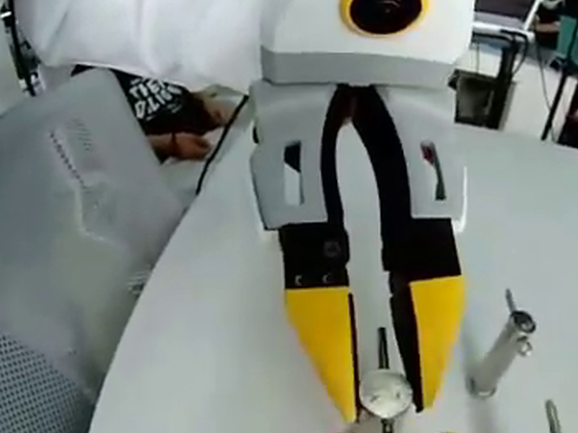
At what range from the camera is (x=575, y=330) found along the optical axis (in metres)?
0.177

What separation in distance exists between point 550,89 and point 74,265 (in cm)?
218.8

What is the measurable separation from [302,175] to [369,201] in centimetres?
20.8

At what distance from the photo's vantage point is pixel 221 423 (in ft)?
0.524

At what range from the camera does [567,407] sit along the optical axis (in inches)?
5.23

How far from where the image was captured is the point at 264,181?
0.125m

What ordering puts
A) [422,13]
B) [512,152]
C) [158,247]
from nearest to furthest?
[422,13] → [158,247] → [512,152]

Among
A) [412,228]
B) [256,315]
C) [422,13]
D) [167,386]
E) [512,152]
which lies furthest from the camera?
[512,152]

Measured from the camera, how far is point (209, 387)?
0.587 ft

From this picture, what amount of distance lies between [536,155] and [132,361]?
0.548 m

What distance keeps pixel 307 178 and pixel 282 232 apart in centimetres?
2.1

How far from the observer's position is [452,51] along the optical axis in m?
0.111

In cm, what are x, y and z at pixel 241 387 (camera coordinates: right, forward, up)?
(-3.0, 17.7, -9.2)

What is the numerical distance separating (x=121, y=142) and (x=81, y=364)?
18.1 centimetres

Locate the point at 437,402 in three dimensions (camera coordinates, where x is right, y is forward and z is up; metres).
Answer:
(0.077, 0.155, -0.099)

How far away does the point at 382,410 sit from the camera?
0.325 ft

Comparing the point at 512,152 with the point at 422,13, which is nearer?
the point at 422,13

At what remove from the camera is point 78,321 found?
0.725 ft

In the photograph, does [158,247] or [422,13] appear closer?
[422,13]

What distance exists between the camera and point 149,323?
222 mm

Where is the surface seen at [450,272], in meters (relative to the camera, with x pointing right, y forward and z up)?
(0.054, 0.108, -0.018)

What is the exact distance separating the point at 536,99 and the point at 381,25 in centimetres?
212.0

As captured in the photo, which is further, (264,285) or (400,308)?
(264,285)
